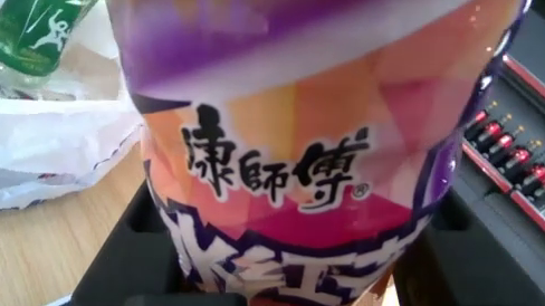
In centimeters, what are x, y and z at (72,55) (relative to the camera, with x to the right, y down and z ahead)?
(-18.8, -9.2, 32.8)

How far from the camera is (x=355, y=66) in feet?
0.159

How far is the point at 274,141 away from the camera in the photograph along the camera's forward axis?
0.179ft

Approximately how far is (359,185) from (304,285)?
0.083 ft

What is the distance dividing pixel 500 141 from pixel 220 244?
1832 millimetres

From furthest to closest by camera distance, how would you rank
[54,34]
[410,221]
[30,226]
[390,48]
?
[54,34] > [30,226] > [410,221] > [390,48]

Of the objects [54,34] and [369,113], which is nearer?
[369,113]

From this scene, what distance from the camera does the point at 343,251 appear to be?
68 mm

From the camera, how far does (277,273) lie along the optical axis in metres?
0.070

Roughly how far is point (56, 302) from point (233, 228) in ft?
0.649

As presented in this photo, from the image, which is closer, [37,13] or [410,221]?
[410,221]

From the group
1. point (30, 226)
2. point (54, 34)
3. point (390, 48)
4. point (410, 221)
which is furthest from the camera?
point (54, 34)

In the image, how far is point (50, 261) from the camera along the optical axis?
220 millimetres

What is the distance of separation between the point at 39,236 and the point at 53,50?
0.168 m

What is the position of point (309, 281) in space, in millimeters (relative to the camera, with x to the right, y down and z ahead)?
(7, 25, 72)

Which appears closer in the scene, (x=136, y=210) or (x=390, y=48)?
(x=390, y=48)

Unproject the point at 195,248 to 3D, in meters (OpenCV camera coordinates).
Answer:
(-0.015, 0.019, 0.071)

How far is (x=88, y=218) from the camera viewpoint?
264 millimetres

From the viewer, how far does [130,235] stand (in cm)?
8.0

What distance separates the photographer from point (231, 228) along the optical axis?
0.065m

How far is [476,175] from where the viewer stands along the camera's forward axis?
1779 millimetres
